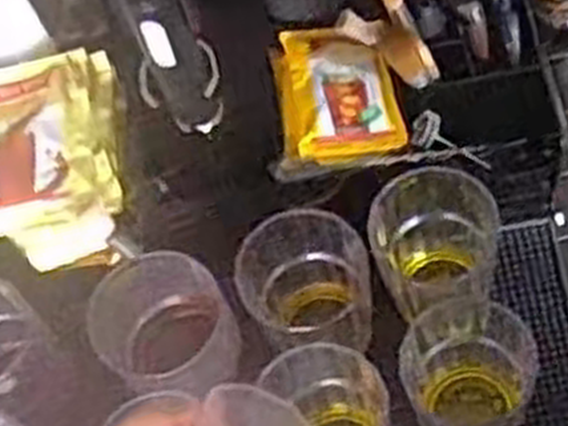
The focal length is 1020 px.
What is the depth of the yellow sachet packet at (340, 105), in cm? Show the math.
Endpoints: (277, 100), (398, 101)
Physical span: about 7.8 cm
Apparent span = sqrt((398 - 277)^2 + (101 - 100)^2) = 121 px
Depth = focal length * physical span / apparent span = 1020 * 7.8 / 121 = 65.8 cm
